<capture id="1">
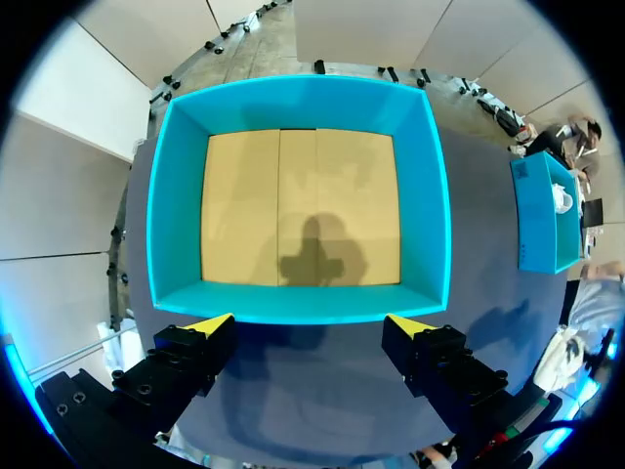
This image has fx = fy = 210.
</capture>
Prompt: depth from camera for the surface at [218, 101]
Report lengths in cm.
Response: 23.1

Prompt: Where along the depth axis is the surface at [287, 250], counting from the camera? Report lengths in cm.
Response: 33.9

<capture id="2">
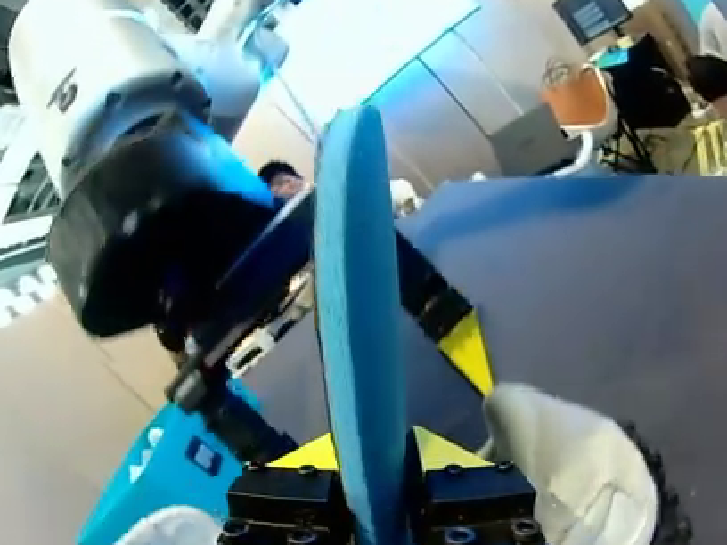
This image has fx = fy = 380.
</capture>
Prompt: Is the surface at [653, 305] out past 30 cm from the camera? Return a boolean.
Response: False

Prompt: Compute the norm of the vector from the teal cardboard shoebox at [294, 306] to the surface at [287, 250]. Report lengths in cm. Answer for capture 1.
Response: 11.8

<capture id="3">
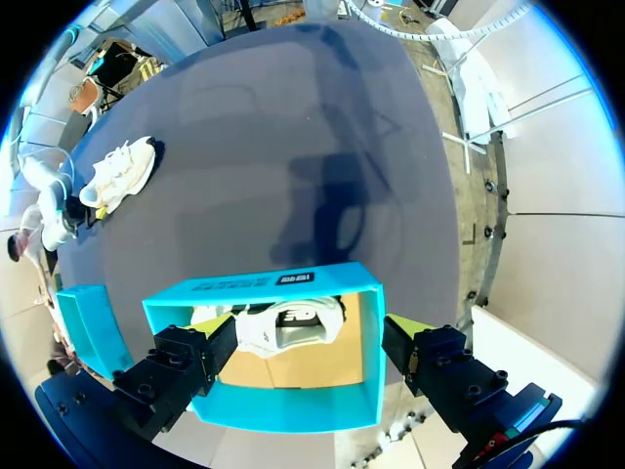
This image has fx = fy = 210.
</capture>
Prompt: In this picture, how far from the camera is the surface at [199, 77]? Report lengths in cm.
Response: 35.0

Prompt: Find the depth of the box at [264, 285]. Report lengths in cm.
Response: 29.1

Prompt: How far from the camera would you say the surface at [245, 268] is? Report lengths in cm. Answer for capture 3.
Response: 38.0

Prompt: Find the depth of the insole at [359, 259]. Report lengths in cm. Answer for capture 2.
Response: 7.2

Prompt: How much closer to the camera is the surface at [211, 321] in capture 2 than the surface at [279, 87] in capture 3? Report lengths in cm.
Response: 19.7

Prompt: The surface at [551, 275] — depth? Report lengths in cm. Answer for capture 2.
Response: 33.3

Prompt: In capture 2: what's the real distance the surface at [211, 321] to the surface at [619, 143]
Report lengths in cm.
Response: 216.4

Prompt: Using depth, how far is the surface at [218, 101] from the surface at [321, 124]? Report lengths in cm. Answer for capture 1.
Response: 18.0

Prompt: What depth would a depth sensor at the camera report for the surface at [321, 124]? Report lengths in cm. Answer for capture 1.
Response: 32.3

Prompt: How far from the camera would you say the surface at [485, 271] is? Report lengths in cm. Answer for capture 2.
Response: 44.4

